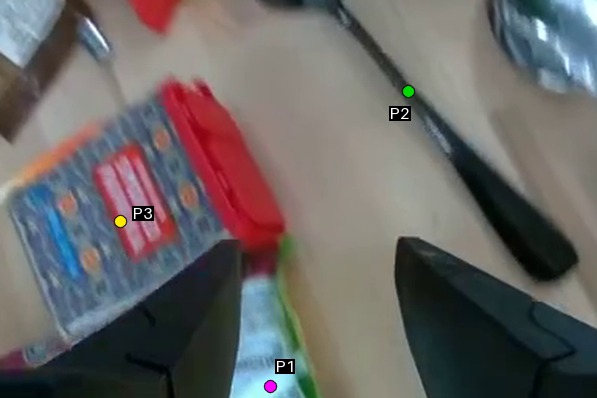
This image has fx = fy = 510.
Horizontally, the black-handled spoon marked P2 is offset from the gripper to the right.
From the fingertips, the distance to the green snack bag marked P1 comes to 7.6 centimetres.
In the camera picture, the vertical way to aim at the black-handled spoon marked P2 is up.
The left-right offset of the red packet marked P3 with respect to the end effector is 6.6 centimetres to the left.
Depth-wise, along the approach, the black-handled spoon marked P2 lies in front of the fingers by 9.8 centimetres.
